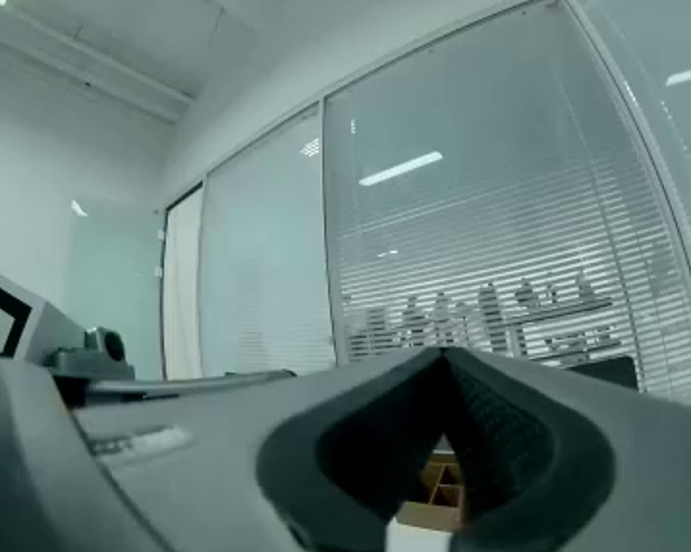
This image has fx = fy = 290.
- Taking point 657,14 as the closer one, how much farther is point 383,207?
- Approximately 35.4 inches.
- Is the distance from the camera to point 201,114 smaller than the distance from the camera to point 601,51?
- No.
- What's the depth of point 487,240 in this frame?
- Approximately 32.8 inches.
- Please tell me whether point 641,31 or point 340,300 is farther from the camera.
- Point 340,300.
